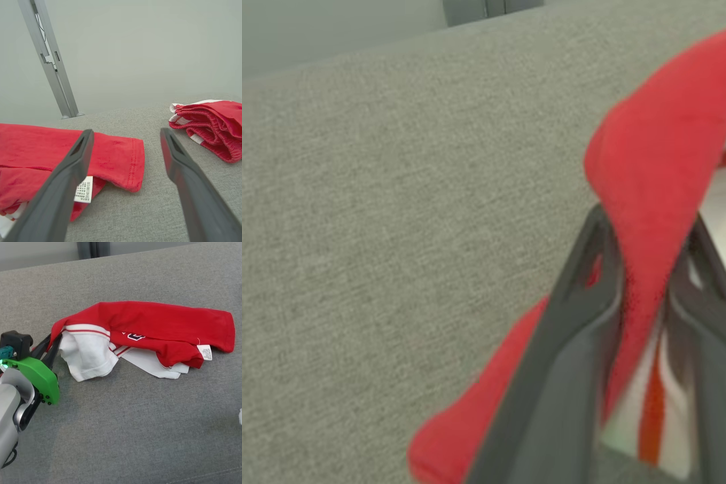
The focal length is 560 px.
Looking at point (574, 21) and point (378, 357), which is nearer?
point (378, 357)

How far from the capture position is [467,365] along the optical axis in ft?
0.574

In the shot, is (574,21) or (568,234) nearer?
(568,234)

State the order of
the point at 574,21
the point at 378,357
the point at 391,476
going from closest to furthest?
the point at 391,476 < the point at 378,357 < the point at 574,21

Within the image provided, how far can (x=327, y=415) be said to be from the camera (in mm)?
174

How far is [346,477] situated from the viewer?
16.3cm

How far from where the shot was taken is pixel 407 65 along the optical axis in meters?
0.287

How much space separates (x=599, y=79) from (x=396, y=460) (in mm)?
176

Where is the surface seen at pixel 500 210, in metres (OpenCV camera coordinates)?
(0.007, -0.012, 0.208)

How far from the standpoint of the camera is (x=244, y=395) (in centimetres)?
18.2

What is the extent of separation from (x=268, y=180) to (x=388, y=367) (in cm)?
10.0

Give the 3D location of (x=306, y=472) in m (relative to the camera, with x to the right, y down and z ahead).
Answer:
(-0.045, 0.060, 0.165)

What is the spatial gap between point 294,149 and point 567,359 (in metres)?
0.201

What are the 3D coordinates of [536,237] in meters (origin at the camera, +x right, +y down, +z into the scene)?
(0.018, -0.002, 0.198)

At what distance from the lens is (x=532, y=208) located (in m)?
0.206

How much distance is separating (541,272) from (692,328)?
11.4 centimetres

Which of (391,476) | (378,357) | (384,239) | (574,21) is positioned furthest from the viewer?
(574,21)

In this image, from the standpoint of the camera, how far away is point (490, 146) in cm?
23.1

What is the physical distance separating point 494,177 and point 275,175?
85mm

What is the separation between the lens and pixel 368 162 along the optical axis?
23.5cm

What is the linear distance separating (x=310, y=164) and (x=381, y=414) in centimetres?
11.2

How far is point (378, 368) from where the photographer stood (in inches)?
7.06

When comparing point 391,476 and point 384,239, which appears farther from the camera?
point 384,239
